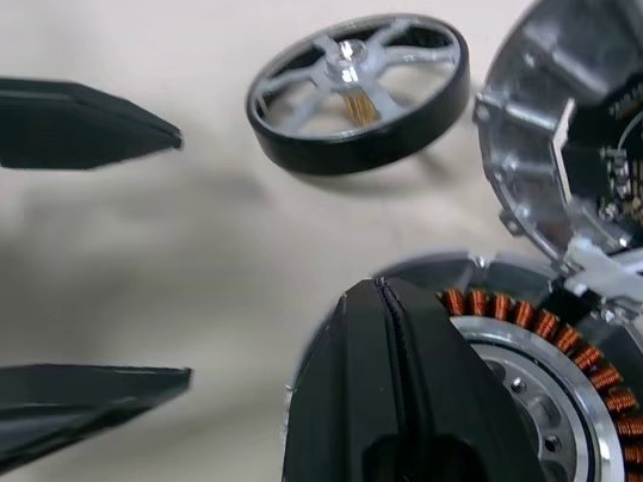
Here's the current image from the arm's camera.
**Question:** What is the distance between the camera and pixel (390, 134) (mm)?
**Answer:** 147mm

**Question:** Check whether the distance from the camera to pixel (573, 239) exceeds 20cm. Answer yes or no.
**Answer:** no

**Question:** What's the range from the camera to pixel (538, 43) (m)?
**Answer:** 0.083m

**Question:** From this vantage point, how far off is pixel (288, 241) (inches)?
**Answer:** 6.4in

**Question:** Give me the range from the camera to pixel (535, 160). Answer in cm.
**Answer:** 10.0cm

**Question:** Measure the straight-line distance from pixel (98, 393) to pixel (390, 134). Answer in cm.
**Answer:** 10.7cm

